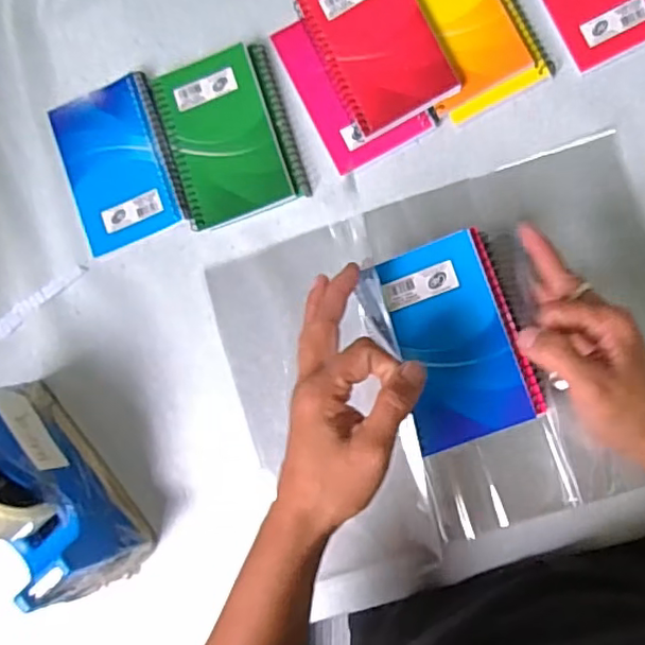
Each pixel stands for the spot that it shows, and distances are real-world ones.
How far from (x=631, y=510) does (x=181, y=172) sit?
416 millimetres

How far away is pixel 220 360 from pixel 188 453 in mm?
77

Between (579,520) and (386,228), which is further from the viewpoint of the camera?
(386,228)

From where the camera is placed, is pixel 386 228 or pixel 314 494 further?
pixel 386 228

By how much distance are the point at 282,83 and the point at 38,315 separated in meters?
0.27

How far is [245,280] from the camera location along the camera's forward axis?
1.695 feet

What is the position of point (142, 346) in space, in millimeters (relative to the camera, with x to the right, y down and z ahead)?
(-136, 20, 533)

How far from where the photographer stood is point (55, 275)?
557 mm

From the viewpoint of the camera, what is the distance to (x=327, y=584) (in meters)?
0.46

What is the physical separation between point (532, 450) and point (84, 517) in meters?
0.32

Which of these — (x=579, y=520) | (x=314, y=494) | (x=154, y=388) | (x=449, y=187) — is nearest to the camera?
(x=314, y=494)

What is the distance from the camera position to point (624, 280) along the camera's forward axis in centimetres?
44.0

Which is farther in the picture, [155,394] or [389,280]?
[155,394]

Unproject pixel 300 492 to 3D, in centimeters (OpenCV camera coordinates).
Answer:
(-1.0, 9.3, 35.3)

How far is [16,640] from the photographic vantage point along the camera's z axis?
0.58 meters

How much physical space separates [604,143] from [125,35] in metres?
0.39

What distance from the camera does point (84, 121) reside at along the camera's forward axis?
557 mm

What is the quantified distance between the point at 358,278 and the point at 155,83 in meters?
0.26

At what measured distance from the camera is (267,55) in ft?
1.73

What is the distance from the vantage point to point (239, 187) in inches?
20.38

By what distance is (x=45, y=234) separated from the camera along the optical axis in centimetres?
56.3

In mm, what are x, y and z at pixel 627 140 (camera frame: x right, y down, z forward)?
(224, -134, 446)

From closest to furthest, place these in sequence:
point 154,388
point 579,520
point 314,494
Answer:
1. point 314,494
2. point 579,520
3. point 154,388
